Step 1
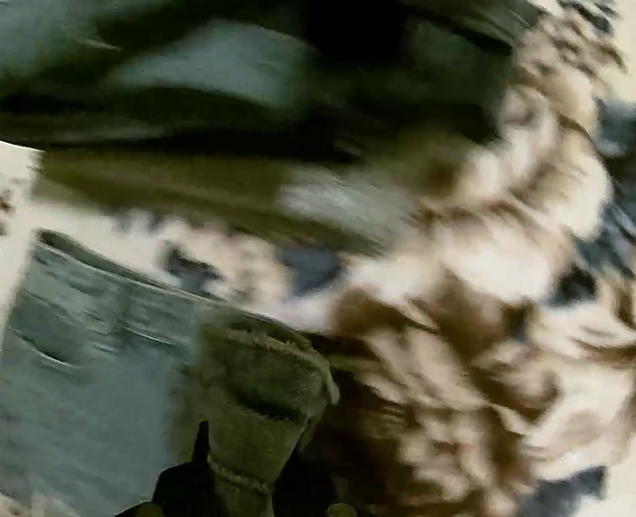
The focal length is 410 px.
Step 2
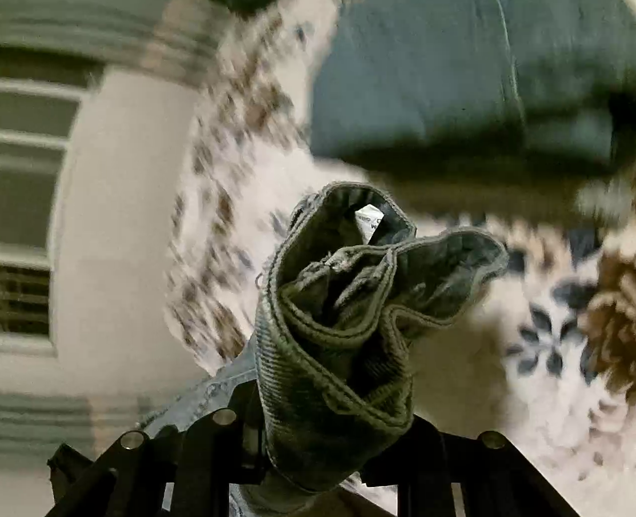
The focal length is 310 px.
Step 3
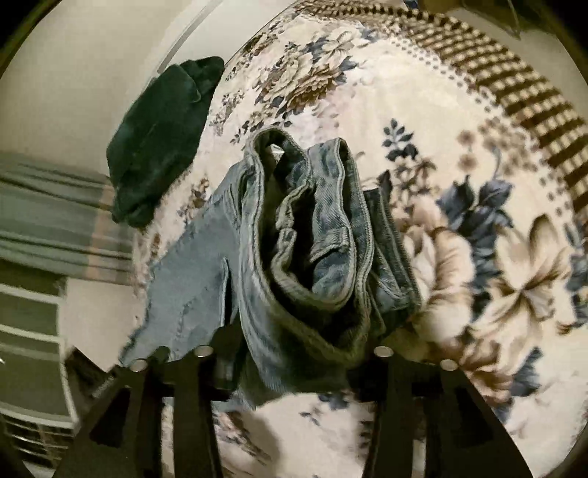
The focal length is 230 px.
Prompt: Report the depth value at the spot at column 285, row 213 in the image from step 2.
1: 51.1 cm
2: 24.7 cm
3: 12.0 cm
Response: 1

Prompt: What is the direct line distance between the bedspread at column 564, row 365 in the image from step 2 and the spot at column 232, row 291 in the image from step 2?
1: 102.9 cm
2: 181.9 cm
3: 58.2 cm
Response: 3

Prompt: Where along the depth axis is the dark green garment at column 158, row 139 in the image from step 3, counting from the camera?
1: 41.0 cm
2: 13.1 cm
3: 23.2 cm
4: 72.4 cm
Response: 4

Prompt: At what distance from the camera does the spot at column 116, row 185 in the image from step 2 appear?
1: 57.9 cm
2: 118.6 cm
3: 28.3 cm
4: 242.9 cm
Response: 2

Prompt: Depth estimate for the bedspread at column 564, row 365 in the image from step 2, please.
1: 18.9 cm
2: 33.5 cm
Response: 1

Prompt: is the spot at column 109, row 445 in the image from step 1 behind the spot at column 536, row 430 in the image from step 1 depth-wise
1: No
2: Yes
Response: 2

